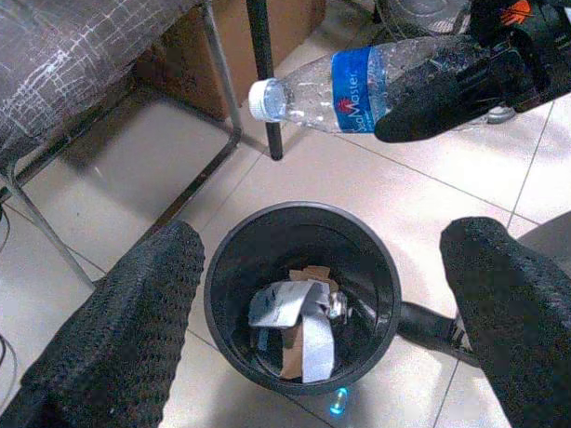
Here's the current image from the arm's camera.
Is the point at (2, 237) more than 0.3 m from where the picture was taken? Yes.
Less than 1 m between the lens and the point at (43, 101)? Yes.
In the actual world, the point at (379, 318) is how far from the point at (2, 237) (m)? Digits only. 0.82
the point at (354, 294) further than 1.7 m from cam No.
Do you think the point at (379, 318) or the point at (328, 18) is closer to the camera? point at (379, 318)
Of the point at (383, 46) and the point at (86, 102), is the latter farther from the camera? Yes.
